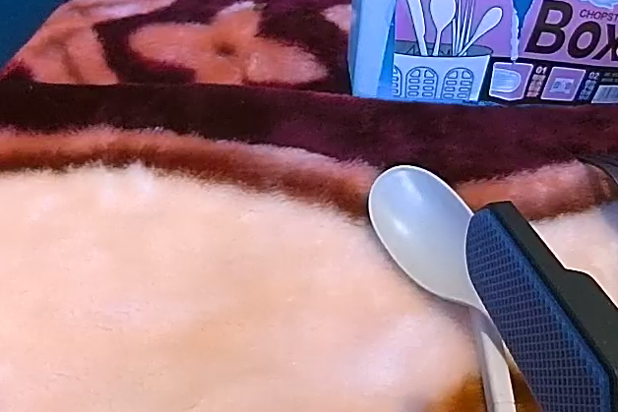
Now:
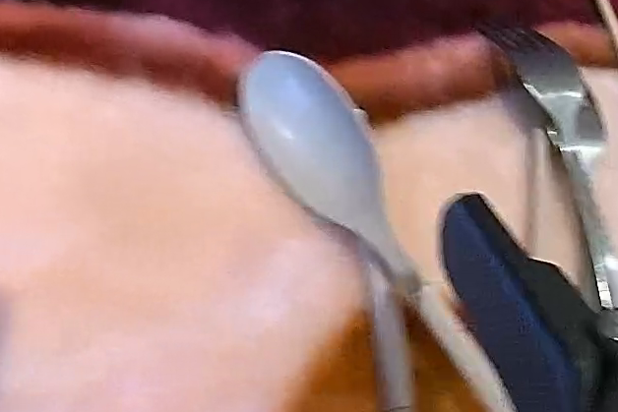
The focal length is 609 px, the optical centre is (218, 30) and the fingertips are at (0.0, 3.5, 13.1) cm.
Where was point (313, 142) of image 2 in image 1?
[428, 233]
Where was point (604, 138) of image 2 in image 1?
out of view
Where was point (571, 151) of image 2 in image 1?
out of view
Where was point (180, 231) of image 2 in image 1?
[307, 308]
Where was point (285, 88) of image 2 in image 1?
[404, 192]
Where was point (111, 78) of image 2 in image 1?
[253, 191]
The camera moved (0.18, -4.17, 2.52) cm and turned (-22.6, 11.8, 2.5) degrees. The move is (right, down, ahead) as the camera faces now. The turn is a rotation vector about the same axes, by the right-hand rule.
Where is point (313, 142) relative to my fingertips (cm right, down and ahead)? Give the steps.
Match in image 1: (428, 233)
Lens distortion: too large to triangulate
Estimated depth ≈ 16.5 cm
Right of the camera = (x - centre x) × depth / focal length = (313 - 218) × 16.5 / 609 = 2.6 cm
Down from the camera = (y - centre y) × depth / focal length = (142 - 30) × 16.5 / 609 = 3.0 cm
Offset = (right, down, depth) - fingertips = (2.6, 3.0, 16.5) - (0.0, 3.5, 13.1) = (2.6, -0.5, 3.4) cm
Is that point where the fingertips would close? no
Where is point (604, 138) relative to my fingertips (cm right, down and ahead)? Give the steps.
Match in image 1: out of view, so can't triangulate
Estimated depth ≈ 16.8 cm
Right of the camera ≈ 12.6 cm
Down from the camera ≈ 3.5 cm
Offset = (right, down, depth) - fingertips = (12.6, 3.5, 16.8) - (0.0, 3.5, 13.1) = (12.6, 0.0, 3.7) cm
Is that point where the fingertips would close? no
